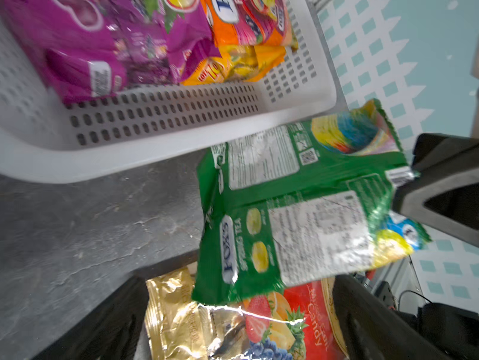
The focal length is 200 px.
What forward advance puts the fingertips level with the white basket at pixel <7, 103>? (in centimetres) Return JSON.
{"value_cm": 4.7}
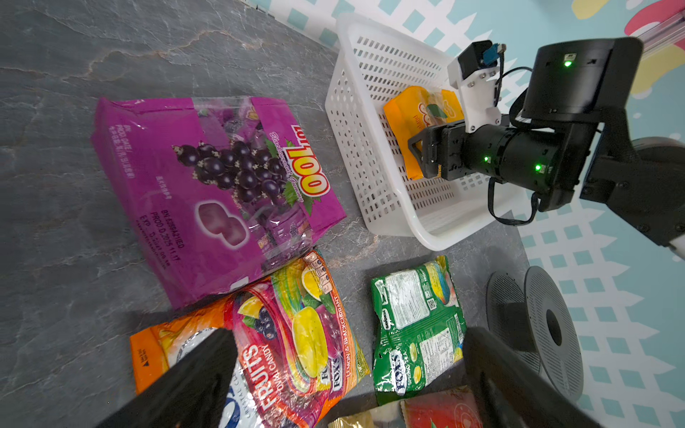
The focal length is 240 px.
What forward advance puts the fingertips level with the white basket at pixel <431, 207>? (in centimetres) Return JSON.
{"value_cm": 31.4}
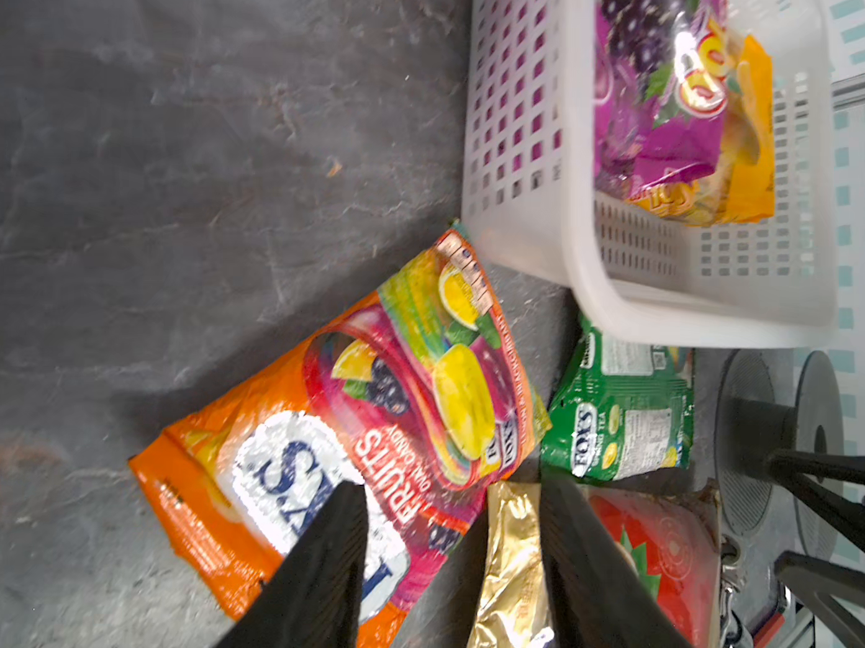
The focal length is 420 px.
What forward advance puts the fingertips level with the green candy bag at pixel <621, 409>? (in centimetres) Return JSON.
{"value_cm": 15.4}
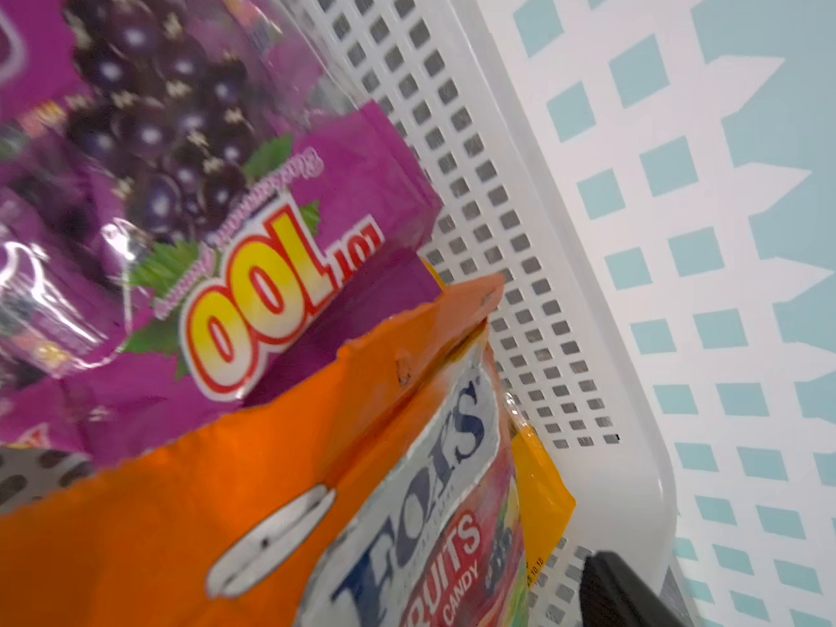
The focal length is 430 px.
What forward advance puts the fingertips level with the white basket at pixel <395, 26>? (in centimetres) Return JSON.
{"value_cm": 13.9}
